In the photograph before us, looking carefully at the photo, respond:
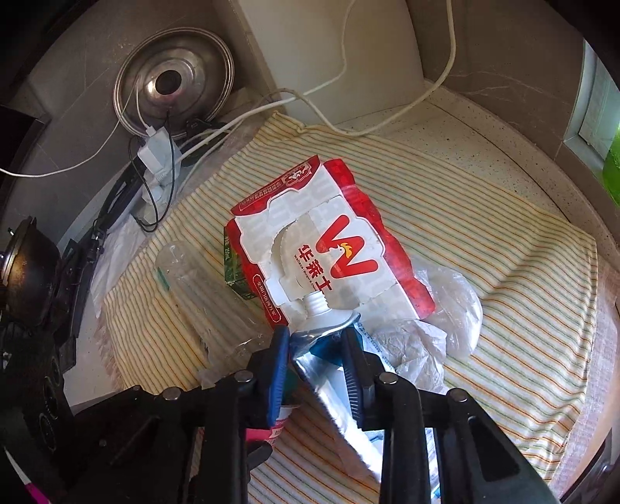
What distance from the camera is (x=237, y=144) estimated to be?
1.148 feet

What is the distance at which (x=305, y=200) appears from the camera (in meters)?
0.161

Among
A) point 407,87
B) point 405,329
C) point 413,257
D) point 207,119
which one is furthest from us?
point 207,119

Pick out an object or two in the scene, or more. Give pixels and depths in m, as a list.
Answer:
- toothpaste tube (322, 345): 0.117 m
- red carton (333, 260): 0.152 m

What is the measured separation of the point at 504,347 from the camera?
5.41 inches

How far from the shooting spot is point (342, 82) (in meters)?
0.285

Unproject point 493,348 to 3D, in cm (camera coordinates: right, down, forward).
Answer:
(14.3, 6.3, 14.1)

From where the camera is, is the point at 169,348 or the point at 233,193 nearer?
the point at 169,348

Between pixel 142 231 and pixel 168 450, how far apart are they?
0.411 m

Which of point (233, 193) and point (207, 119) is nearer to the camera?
point (233, 193)

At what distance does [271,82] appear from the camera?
28.1 centimetres

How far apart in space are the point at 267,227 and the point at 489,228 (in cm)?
21.8

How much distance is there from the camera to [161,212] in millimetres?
321

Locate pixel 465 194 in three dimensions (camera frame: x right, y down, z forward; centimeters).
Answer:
(17.2, -8.4, 21.9)

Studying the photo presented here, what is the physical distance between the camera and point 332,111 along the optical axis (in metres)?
0.318

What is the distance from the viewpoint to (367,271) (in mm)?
146

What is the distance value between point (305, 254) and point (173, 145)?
37.0 centimetres

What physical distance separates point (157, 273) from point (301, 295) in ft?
0.736
